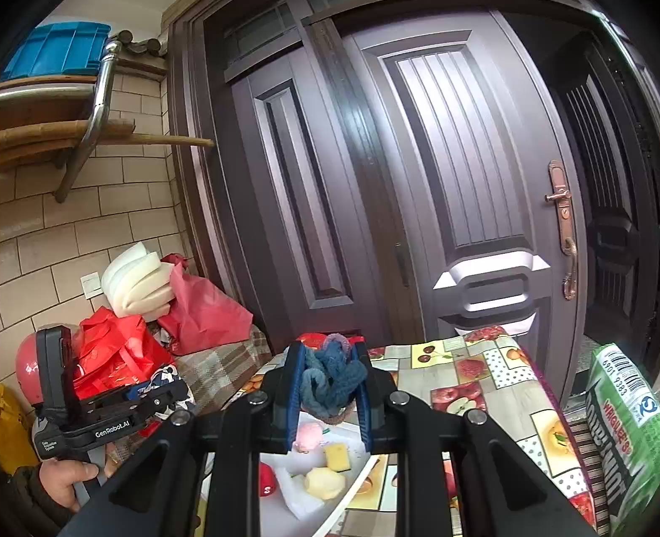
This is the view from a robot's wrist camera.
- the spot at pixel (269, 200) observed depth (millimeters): 1101
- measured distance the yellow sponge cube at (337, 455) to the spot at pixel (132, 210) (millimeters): 1171
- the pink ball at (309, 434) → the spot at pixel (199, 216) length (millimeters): 939
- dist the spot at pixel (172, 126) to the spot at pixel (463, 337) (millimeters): 1490
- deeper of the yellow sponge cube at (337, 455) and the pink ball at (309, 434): pink ball
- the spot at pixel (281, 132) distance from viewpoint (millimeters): 1004
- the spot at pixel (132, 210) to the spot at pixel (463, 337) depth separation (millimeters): 163
